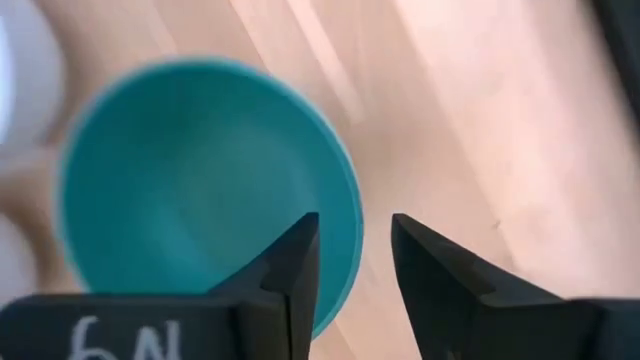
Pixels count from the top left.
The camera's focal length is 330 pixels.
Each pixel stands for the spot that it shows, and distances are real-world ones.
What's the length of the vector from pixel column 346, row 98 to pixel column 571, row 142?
Approx. 16.0 cm

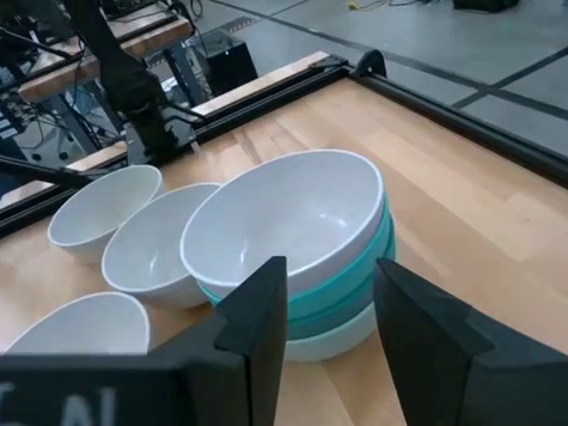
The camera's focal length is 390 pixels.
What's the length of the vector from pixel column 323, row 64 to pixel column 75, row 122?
Approx. 196.6 cm

